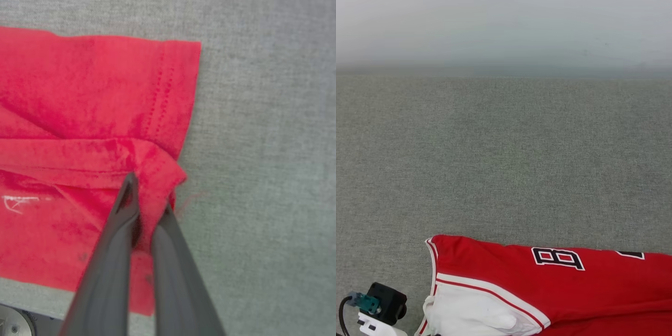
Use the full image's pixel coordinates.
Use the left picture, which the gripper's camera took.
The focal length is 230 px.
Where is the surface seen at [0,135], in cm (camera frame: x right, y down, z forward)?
(-8.6, -1.7, 10.7)

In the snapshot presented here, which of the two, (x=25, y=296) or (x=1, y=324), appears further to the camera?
(x=1, y=324)

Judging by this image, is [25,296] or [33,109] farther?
[25,296]

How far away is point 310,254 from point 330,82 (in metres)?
0.084

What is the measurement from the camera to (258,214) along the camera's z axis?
12.0 cm

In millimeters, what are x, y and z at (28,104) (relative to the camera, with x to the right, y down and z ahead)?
(-70, -32, 106)

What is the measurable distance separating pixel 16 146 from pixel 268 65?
0.127m

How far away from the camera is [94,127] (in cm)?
10.8

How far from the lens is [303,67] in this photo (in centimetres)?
11.4

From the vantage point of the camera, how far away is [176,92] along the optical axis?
0.106m

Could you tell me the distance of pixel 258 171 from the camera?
117 millimetres

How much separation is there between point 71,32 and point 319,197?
0.147m

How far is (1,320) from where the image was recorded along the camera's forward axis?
303 millimetres

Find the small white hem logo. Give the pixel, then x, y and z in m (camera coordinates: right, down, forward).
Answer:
[14, 202], at (-0.083, 0.019, 0.114)

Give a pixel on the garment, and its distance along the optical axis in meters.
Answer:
[5, 116], 0.104 meters

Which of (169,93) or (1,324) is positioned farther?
(1,324)

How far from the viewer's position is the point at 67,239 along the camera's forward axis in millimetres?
116

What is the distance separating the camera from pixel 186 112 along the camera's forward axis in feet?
0.356

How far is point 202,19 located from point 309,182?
0.308 ft
